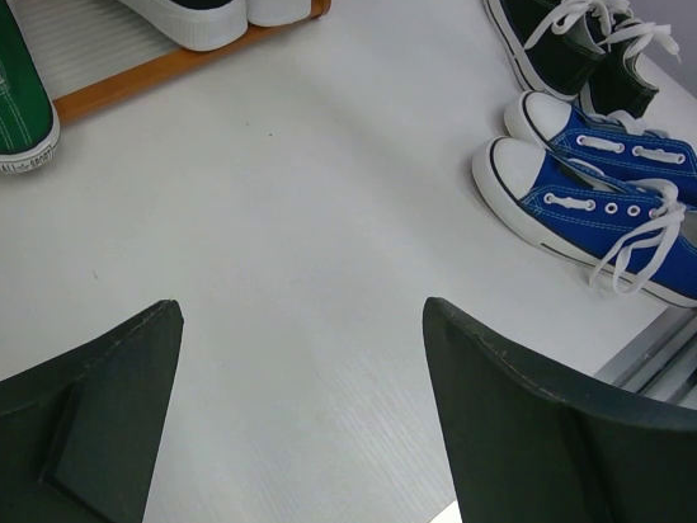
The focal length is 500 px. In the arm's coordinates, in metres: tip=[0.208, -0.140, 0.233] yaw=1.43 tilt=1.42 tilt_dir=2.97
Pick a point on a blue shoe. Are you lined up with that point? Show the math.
Blue shoe: at (625, 229)
Where the gripper would land, going straight down: (242, 441)
Error right in the picture: about 0.319 m
Error up in the picture: about 0.177 m
Picture right, in the arm's axes = (cos(yaw), sin(yaw)) = (cos(1.43), sin(1.43)) = (0.140, 0.990)
Picture up, in the arm's axes = (-sin(yaw), cos(yaw)) = (-0.990, 0.140)
Move = error right * picture right + error up * picture up = 0.319 * (0.140, 0.990) + 0.177 * (-0.990, 0.140) = (-0.131, 0.341) m
New position = tip + move = (0.208, -0.140) + (-0.131, 0.341) = (0.077, 0.201) m
Length of the move = sqrt((-0.131)^2 + 0.341^2) = 0.365 m
Lined up (within 0.02 m)? 0.365 >= 0.02, so no
